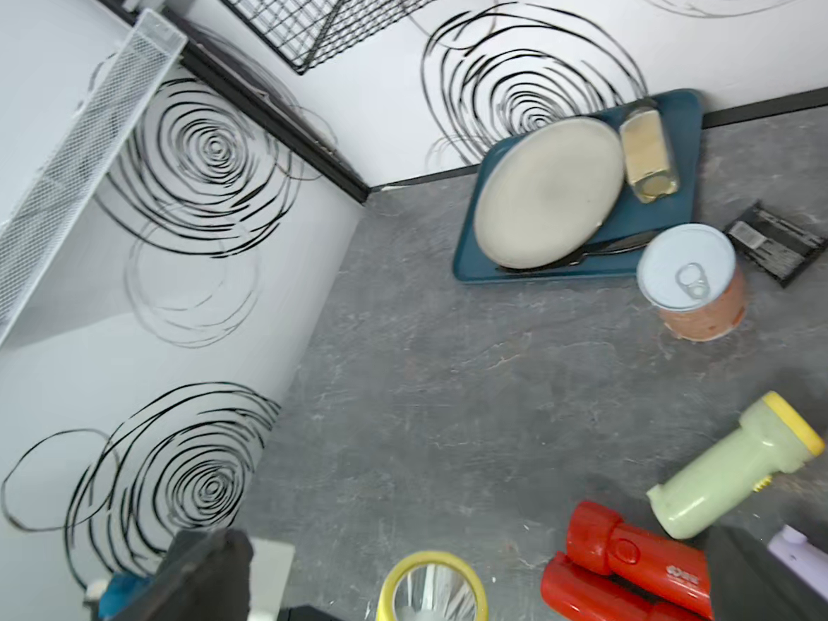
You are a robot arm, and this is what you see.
If you faced the camera, which of your ears, right or left, would be nearer to the white lid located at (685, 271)? left
Which half of the picture (left or right) would you mask so that the white lid stays visible? left
